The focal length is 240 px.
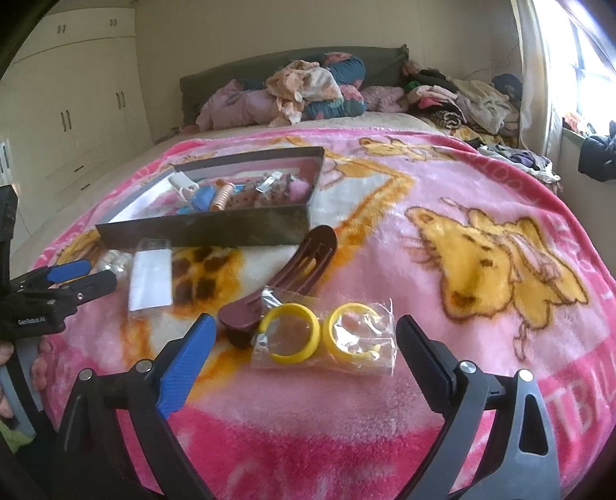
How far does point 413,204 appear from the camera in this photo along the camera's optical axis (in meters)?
0.24

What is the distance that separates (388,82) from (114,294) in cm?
210.1

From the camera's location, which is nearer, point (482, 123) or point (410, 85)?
point (482, 123)

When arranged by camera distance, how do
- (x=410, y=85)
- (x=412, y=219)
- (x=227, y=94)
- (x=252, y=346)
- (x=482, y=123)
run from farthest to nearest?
(x=227, y=94) → (x=410, y=85) → (x=482, y=123) → (x=412, y=219) → (x=252, y=346)

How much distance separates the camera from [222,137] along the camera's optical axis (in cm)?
101.4

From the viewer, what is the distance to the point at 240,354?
0.449ft

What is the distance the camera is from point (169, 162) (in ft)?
2.05

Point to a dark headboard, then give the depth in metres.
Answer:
(246,73), 1.610 metres

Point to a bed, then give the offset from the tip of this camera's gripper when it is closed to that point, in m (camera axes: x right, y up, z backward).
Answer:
[481,239], offset (0.171, 0.050, -0.056)

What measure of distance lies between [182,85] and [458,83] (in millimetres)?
2529

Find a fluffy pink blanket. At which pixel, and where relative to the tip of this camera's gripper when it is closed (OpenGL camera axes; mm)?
(442, 239), offset (122, 49, -58)

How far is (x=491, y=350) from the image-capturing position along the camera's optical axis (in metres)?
0.10

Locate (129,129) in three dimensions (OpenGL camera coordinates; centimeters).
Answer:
(-204.3, 142.9, -187.0)

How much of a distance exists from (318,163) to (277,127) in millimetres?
804

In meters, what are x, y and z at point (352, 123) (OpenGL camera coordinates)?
(0.201, 0.562, -0.901)

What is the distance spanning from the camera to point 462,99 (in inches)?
42.43

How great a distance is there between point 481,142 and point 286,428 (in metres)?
1.71

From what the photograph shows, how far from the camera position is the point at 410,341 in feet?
0.30

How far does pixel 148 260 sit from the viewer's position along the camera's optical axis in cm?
18.3

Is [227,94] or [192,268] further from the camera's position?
[227,94]
